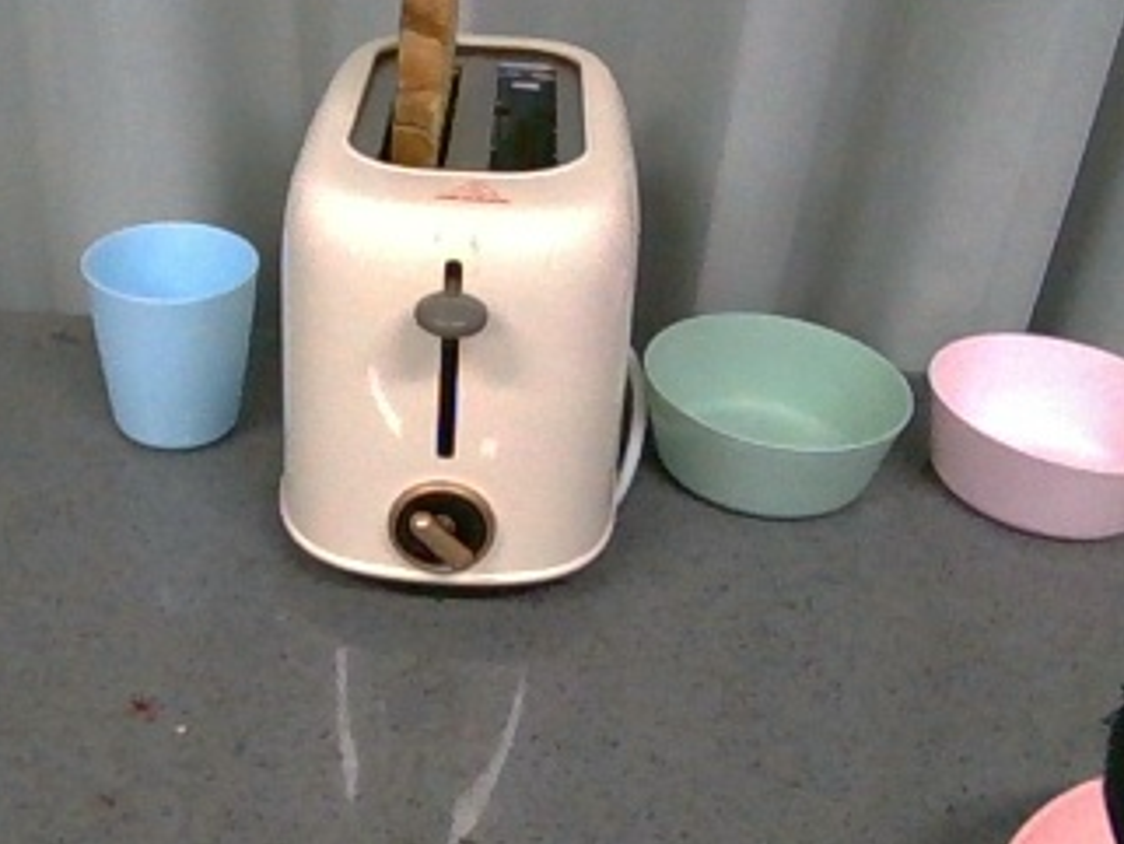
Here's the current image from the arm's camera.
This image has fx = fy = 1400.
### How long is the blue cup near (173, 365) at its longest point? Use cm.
Around 10.9 centimeters.

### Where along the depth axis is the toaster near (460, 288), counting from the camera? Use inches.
Around 18.8 inches.

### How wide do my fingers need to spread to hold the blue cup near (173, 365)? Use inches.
Around 2.6 inches.

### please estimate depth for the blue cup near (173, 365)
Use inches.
Around 24.5 inches.

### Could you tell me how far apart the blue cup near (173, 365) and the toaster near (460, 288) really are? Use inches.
Around 7.5 inches.

